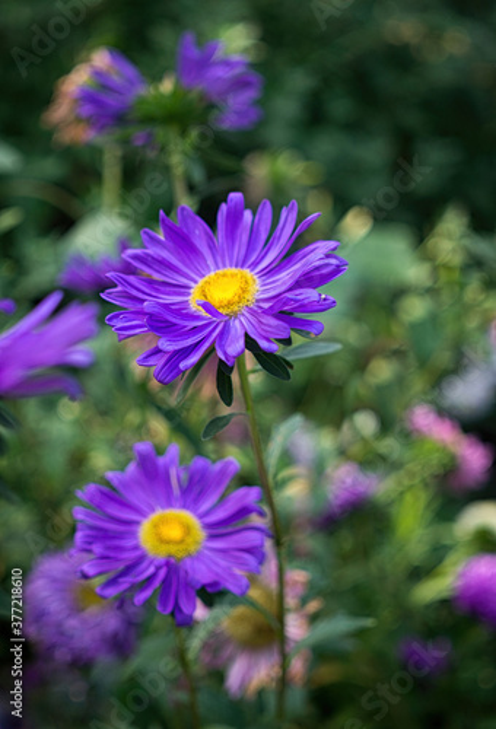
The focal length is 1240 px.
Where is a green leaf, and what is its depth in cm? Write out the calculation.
Pixel: (333, 630)
Endpoints: (295, 646), (372, 618)
Size in the image = sqrt((372 - 295)**2 + (646 - 618)**2) = 82 px
Real size ~ 2.6 cm
Depth = focal length * real size / size in the image = 1240 * 2.6 / 82 = 39.3 cm
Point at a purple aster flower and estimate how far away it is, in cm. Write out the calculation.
Pixel: (222, 286)
Endpoints: (108, 318), (339, 257)
Size in the image = sqrt((339 - 108)**2 + (318 - 257)**2) = 239 px
Real size ~ 6.8 cm
Depth = focal length * real size / size in the image = 1240 * 6.8 / 239 = 35.3 cm
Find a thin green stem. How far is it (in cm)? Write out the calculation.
Pixel: (276, 527)
Endpoints: (244, 355), (282, 719)
Size in the image = sqrt((282 - 244)**2 + (719 - 355)**2) = 366 px
Real size ~ 10.6 cm
Depth = focal length * real size / size in the image = 1240 * 10.6 / 366 = 35.9 cm
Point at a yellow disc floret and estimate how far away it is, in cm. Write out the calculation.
Pixel: (226, 290)
Endpoints: (190, 298), (257, 285)
Size in the image = sqrt((257 - 190)**2 + (298 - 285)**2) = 68 px
Real size ~ 2.0 cm
Depth = focal length * real size / size in the image = 1240 * 2.0 / 68 = 36.5 cm
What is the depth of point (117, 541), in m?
0.375
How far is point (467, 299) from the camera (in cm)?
65.0
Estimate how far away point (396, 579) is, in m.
0.585
